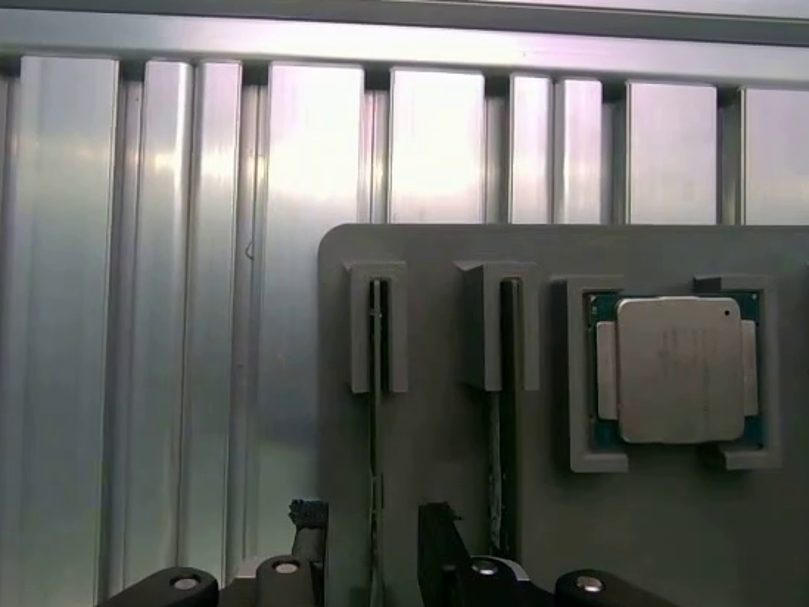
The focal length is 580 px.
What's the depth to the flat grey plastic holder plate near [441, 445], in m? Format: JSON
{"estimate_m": 0.178}
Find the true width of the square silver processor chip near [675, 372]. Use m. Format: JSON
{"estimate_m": 0.038}
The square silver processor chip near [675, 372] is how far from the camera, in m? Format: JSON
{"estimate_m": 0.168}
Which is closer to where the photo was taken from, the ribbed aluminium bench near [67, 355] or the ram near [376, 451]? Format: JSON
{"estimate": "ram"}
